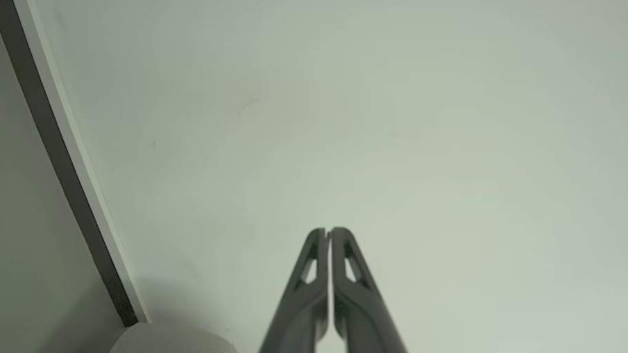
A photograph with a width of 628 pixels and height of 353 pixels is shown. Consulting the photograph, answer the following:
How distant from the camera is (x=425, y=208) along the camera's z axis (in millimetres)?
627

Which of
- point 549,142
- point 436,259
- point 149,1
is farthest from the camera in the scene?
point 436,259

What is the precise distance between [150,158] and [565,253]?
0.820m

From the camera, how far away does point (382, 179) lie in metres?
0.604

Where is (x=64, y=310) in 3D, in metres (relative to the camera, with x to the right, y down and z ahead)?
(-0.476, 0.253, 0.615)

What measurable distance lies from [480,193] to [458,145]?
0.360 feet

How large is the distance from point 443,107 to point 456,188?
0.501 ft

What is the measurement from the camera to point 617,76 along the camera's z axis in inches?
19.94

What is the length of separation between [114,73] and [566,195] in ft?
2.611

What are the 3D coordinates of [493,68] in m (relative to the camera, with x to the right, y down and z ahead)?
(0.269, -0.163, 0.517)

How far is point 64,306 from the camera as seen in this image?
0.615 meters

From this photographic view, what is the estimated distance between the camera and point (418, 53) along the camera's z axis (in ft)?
1.684

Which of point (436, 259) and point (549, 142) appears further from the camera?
point (436, 259)

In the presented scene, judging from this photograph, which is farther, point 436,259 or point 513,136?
point 436,259

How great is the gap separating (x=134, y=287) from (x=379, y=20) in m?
0.728

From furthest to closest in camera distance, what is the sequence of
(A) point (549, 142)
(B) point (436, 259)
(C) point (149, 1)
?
(B) point (436, 259) → (A) point (549, 142) → (C) point (149, 1)

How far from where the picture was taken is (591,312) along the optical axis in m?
0.717

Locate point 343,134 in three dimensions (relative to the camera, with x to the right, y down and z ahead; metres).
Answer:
(0.050, -0.069, 0.570)

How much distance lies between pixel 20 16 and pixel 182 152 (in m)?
0.291

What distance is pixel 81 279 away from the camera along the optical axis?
0.668m

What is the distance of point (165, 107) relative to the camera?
1.844 feet

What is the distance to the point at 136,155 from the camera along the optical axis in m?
0.601

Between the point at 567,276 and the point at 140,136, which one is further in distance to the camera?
the point at 567,276
